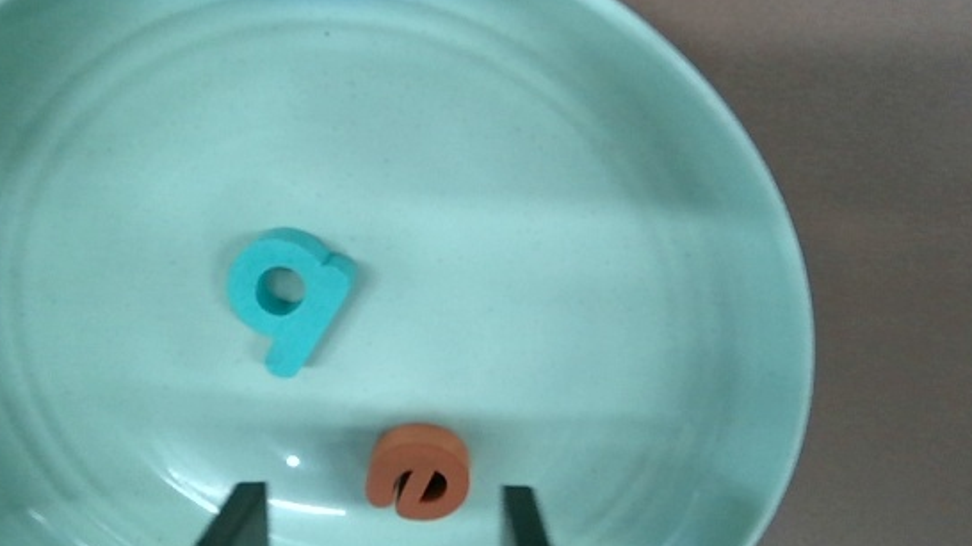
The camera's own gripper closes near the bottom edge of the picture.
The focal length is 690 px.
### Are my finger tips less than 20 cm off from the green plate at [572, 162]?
Yes.

